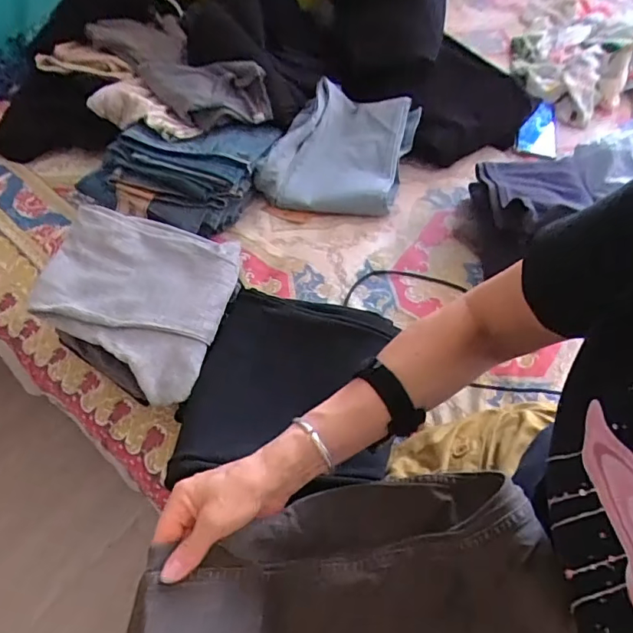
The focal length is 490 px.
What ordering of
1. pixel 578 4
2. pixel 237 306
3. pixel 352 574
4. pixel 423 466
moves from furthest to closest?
pixel 578 4 → pixel 237 306 → pixel 423 466 → pixel 352 574

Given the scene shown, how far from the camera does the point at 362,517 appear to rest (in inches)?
18.30

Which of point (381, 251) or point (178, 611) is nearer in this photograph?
point (178, 611)

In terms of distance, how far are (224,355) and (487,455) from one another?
326mm

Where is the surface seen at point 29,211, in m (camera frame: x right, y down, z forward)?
(-0.527, -0.192, 0.909)

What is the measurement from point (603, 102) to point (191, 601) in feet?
3.369

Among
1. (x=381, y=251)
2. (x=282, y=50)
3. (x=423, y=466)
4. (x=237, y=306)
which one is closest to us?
(x=423, y=466)

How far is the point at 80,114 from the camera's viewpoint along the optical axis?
1.104 metres

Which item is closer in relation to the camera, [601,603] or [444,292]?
[601,603]

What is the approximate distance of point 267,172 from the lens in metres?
0.830

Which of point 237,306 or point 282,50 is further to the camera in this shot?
point 282,50

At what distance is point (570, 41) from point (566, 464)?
41.53 inches

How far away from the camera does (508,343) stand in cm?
41.2

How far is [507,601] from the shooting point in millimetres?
363

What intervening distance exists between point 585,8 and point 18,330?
140.2cm

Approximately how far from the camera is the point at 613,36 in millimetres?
1019

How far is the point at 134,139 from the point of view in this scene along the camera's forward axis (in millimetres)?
813

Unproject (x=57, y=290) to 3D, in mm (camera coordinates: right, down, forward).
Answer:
(-331, -34, 632)

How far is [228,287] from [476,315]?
0.346 meters

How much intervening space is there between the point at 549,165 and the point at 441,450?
0.513m

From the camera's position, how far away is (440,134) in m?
0.861

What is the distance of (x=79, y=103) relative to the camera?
3.498 ft

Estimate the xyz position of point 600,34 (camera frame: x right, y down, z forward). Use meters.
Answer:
(0.601, -0.598, 1.048)
